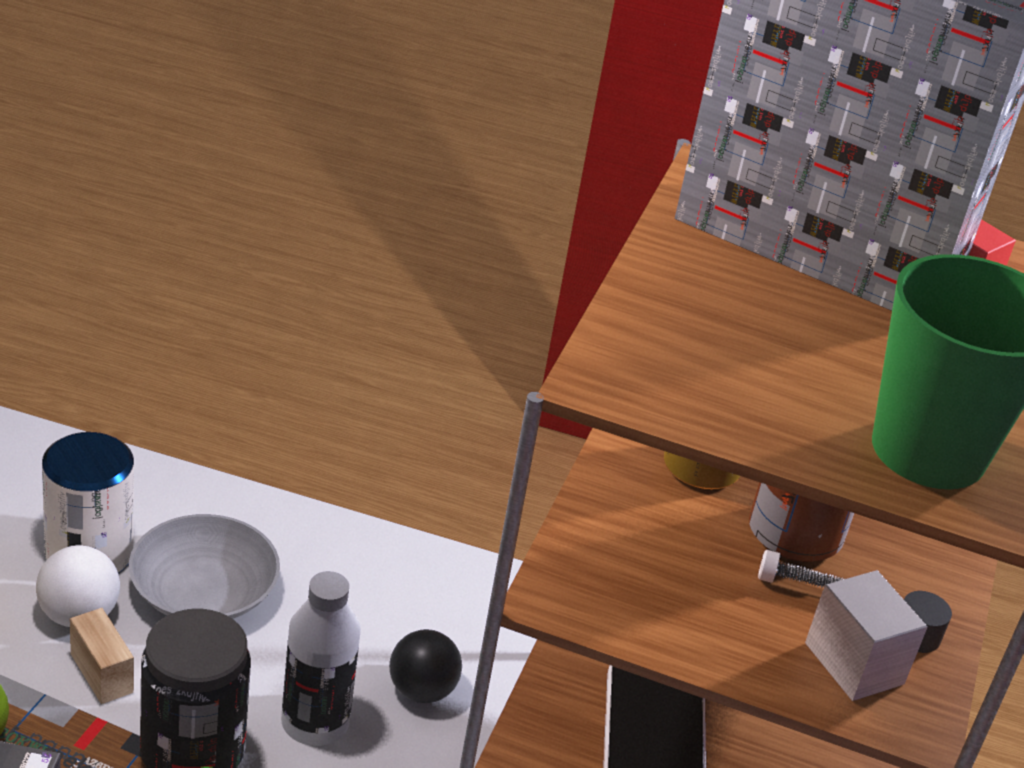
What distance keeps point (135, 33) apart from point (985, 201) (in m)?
2.832

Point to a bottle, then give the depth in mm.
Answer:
(321,663), 1312 mm

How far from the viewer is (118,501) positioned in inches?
56.41

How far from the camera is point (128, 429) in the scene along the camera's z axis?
102.57 inches

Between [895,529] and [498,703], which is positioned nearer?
[895,529]

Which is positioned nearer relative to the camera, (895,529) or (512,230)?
(895,529)

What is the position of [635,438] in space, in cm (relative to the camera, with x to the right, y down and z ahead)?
(6.6, 2.9, 92.6)

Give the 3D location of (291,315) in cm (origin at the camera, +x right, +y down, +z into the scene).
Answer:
(-36.6, -11.4, 289.0)

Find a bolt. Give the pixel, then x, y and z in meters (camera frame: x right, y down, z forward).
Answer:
(791, 572), at (0.174, 0.117, 1.081)

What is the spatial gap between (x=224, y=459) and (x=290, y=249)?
1.901 feet

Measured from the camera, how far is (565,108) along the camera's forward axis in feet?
11.788

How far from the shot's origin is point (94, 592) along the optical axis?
54.95 inches

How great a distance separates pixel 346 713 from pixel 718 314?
1.710 ft

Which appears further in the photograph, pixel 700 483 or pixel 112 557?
pixel 112 557

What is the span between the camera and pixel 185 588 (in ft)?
4.851

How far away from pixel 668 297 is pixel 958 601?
0.277m

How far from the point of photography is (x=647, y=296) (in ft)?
3.363

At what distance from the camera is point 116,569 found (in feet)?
4.684

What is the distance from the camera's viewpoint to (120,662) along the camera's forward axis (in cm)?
135.5
